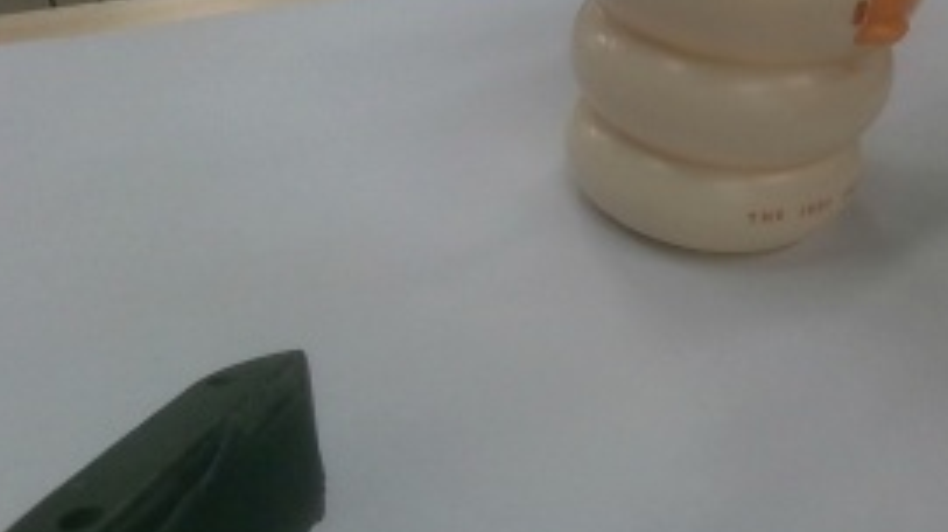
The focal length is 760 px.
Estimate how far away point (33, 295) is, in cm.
21.6
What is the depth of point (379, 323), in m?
0.218
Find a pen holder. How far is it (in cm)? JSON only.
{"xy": [750, 8], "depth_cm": 19.3}
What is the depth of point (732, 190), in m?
0.229
